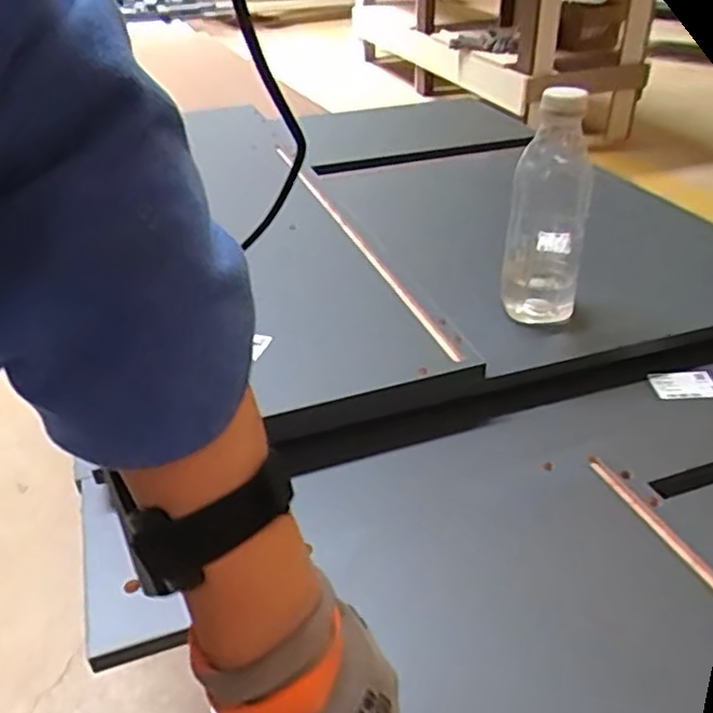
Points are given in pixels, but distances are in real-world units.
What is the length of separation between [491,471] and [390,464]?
0.302 feet

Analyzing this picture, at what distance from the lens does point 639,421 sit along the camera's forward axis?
0.658 meters

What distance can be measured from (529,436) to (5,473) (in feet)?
3.273

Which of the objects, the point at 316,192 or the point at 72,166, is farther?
the point at 316,192

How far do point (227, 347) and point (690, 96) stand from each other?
9.153 ft

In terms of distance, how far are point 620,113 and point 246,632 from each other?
2.650 m

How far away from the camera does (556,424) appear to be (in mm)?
648

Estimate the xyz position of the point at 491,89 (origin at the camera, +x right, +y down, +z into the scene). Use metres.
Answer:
(0.527, -1.039, 2.671)

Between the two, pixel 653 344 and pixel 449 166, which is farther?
pixel 449 166

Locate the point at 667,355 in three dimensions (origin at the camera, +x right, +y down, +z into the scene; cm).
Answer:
(32.7, -0.1, 72.2)

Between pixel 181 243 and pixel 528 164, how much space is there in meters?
0.535

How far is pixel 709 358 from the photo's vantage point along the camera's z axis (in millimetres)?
737

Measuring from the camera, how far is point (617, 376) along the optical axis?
2.313ft

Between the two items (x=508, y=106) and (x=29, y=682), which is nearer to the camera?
(x=29, y=682)

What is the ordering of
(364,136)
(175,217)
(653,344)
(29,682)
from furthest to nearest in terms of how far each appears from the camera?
1. (364,136)
2. (29,682)
3. (653,344)
4. (175,217)

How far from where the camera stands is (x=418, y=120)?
1.501m

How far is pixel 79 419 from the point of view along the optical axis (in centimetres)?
24.4

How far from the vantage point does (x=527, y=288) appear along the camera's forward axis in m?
0.734

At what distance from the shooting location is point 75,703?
35.14 inches

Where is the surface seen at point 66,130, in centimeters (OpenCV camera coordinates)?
(-8.5, -6.6, 20.2)

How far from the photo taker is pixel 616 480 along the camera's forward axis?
1.836 feet

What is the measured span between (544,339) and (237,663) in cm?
51.5

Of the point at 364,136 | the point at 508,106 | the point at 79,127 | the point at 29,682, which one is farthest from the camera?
the point at 508,106
